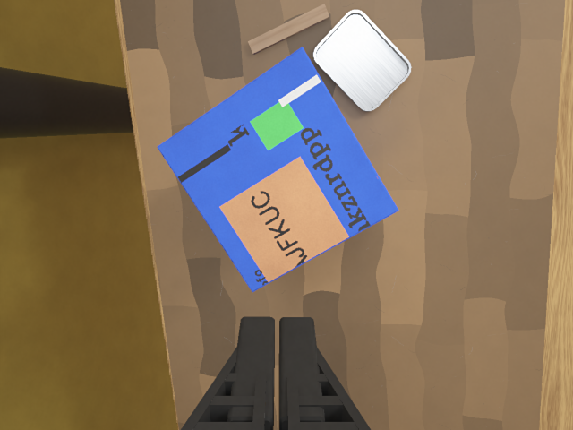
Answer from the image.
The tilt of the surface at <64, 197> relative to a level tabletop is 90 degrees.
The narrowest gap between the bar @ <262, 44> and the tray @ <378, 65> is 1 centimeter.
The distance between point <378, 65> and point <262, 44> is 10 centimeters.
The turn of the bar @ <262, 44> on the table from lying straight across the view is 23 degrees.
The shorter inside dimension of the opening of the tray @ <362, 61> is 5 centimeters.
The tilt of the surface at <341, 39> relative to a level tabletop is 0 degrees.
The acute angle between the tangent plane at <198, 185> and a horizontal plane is 0 degrees.
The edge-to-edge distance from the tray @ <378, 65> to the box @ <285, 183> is 1 centimeter.
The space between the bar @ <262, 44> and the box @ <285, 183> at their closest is 5 centimeters.
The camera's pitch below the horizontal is 76 degrees.
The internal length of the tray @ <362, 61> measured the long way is 7 centimeters.
